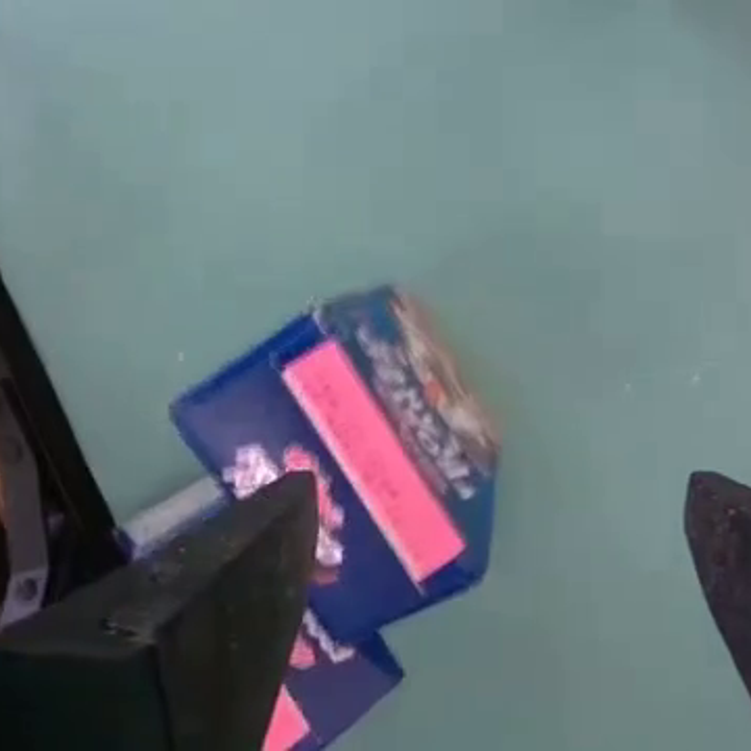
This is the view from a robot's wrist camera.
**Question:** Distance the end effector must still advance to draw even with the blue cereal box located at 345,403? No need to be exact.
**Answer:** About 41 mm

**Question:** Relative to the gripper's current aim, how far over and up or down is the blue cereal box located at 345,403? No need to be exact.
**Answer:** Left by 31 mm, up by 1 mm

